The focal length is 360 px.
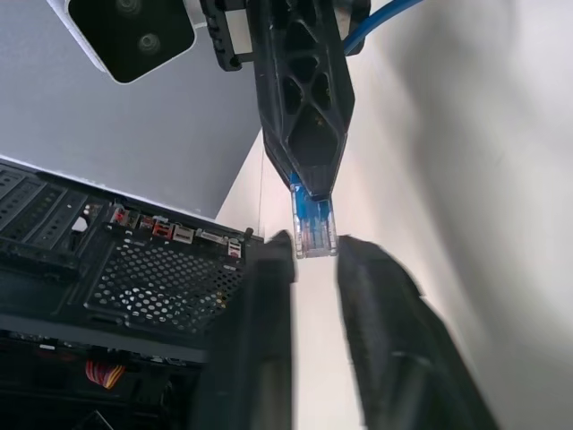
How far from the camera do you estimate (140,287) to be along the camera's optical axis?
11.44 inches

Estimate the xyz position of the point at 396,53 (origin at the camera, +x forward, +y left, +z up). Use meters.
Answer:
(0.269, -0.084, 0.127)

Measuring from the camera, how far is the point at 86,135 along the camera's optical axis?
2.033 ft

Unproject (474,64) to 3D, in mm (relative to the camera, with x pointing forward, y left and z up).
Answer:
(192, -103, 85)

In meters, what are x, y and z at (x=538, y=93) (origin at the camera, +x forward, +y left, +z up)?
(0.153, -0.111, 0.055)

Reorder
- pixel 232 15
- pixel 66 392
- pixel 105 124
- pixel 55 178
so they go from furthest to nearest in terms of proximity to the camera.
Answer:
pixel 105 124 → pixel 66 392 → pixel 55 178 → pixel 232 15

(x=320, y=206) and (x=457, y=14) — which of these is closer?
(x=320, y=206)

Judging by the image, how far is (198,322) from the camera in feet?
0.932

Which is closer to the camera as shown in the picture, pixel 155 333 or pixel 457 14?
pixel 457 14

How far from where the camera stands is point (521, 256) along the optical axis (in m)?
0.140

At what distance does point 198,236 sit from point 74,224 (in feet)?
0.390

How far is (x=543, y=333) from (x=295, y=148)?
0.112 metres

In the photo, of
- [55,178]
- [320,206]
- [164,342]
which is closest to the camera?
[320,206]

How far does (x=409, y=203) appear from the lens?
0.208 metres

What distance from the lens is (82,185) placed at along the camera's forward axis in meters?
0.371

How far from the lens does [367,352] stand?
0.229ft

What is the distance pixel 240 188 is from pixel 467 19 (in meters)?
0.459

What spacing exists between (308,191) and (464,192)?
4.23 inches

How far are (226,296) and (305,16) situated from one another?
26.8 centimetres

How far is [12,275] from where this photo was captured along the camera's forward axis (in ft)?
0.816

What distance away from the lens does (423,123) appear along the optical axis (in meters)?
0.218

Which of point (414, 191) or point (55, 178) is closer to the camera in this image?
point (414, 191)

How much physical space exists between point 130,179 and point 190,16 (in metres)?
0.595
